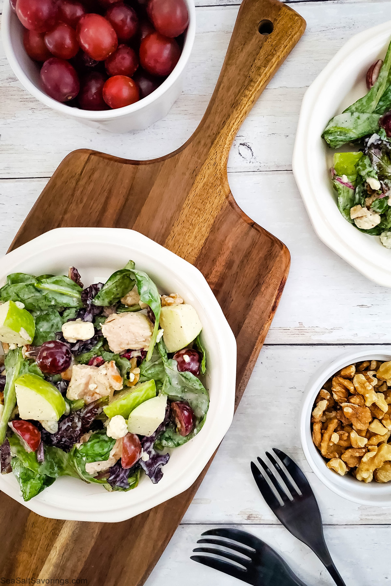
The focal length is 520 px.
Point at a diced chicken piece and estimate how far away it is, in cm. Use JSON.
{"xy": [94, 381], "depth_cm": 29.8}
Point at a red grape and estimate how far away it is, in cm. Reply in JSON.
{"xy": [96, 36], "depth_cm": 28.8}
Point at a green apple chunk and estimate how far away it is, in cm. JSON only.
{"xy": [130, 399], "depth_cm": 28.6}
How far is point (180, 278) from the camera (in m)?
0.31
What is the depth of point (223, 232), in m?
0.35
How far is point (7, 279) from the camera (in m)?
0.31
